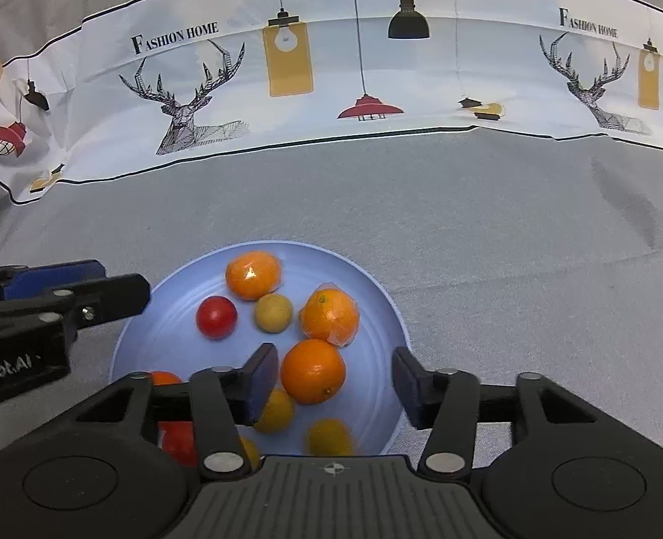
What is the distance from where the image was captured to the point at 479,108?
1.329 ft

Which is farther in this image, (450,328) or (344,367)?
(450,328)

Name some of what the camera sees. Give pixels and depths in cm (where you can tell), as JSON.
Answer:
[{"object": "orange", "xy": [312, 371], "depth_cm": 20.5}, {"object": "light blue plate", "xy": [172, 309], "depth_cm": 26.5}, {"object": "yellowish mandarin", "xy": [330, 436], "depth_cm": 19.2}, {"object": "white printed cloth band", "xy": [364, 78]}, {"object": "tomato", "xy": [216, 317], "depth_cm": 24.2}]

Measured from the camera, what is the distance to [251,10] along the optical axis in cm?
40.8

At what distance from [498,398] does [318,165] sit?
328 millimetres

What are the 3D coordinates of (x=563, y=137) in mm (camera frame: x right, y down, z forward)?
(295, -168, 389)

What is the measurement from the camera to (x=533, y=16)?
390mm

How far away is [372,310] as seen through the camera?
247 millimetres

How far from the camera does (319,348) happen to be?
8.30 inches

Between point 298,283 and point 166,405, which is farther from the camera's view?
point 298,283

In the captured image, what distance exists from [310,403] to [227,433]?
0.15 m

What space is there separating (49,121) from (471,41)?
654 millimetres

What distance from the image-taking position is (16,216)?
385 mm

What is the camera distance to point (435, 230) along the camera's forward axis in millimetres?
306

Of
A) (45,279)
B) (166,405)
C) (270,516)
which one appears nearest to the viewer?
(270,516)

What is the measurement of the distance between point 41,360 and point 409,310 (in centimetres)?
22.7

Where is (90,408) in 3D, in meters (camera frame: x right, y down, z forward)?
(-0.055, 0.032, 0.069)

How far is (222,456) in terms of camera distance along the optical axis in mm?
59
